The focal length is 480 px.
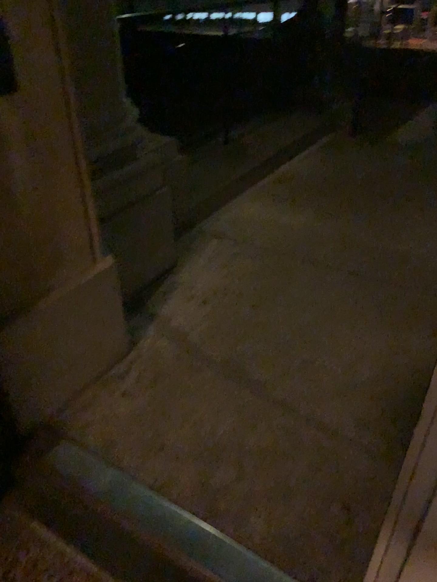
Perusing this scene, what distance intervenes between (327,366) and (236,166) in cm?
215

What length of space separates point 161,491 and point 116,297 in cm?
78

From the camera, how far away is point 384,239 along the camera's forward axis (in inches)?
119

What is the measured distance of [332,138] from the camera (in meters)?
4.76

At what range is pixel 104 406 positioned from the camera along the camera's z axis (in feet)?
6.15

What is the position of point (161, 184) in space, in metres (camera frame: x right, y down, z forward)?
(-0.30, -0.54, 2.59)

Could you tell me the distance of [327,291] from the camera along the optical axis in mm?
2539

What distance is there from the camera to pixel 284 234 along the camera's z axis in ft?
10.1

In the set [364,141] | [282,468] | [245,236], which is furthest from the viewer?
[364,141]

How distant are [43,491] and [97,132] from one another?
143 cm

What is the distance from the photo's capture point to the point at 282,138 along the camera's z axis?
4367 mm

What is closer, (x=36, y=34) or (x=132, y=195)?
(x=36, y=34)

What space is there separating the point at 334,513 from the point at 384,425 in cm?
43

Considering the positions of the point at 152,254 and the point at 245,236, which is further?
the point at 245,236

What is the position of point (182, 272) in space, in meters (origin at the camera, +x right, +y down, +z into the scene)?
(-0.20, -0.07, 2.70)

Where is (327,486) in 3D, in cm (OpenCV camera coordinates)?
(36, 66, 157)

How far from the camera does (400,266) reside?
2.74 metres

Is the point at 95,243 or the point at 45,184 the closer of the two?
the point at 45,184

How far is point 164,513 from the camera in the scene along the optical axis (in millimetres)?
1472

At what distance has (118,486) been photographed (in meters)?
1.57

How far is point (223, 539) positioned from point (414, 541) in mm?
845

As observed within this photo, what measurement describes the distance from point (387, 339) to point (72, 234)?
4.73 ft

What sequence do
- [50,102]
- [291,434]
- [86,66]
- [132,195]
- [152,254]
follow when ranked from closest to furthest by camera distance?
[50,102], [291,434], [86,66], [132,195], [152,254]
